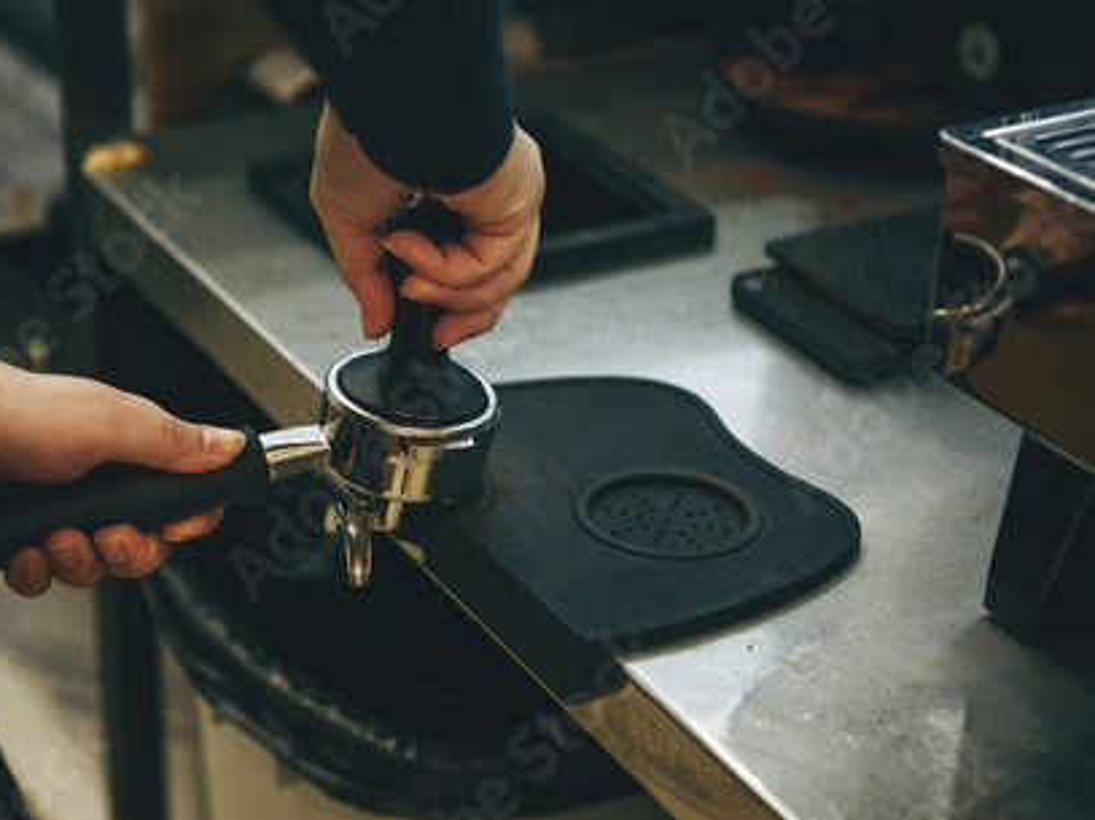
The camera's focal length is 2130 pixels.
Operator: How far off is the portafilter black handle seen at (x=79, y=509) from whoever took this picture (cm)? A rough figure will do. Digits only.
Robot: 75
